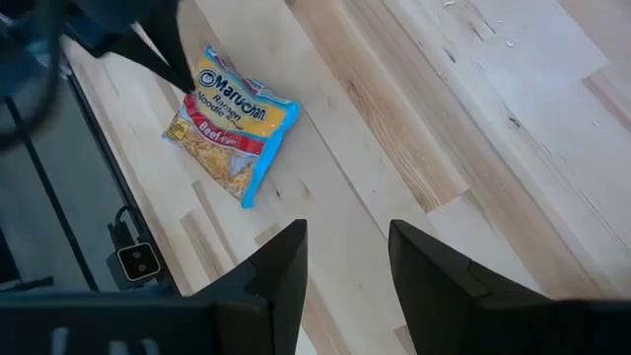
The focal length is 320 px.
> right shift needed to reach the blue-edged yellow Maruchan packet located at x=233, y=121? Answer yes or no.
no
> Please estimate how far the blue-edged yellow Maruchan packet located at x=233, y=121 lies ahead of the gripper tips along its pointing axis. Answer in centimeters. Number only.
23.5
